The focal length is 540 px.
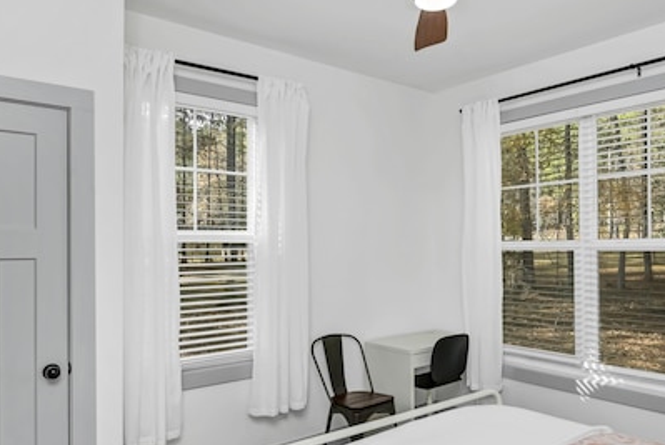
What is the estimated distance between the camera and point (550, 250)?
3501 millimetres

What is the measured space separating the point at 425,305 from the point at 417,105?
161 cm

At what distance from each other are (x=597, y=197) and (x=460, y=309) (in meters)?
1.31

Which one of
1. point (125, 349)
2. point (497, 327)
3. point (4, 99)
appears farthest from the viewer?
point (497, 327)

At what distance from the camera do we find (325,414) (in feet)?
12.0

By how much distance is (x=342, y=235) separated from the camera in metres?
3.86

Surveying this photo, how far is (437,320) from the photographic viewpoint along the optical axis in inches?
165

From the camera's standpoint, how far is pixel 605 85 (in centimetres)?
316

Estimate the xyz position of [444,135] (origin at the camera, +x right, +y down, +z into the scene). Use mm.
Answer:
(893, -679, 4249)

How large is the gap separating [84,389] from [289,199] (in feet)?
5.18

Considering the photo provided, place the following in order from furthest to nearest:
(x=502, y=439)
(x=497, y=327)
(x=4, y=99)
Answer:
(x=497, y=327), (x=4, y=99), (x=502, y=439)

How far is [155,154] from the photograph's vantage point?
3.06 metres

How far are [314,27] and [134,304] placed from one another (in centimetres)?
182

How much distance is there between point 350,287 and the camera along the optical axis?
3865mm

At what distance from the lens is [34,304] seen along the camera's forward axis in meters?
2.38

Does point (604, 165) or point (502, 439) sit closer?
point (502, 439)

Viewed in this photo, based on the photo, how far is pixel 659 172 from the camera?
9.63ft

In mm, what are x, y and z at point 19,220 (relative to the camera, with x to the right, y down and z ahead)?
(-1252, 6, 2384)

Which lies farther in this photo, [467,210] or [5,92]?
[467,210]

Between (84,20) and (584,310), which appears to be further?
(584,310)

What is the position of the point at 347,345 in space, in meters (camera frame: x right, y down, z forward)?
(0.11, 0.88, 3.79)

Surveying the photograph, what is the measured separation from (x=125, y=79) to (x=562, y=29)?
2408mm

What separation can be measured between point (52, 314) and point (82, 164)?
0.65 m
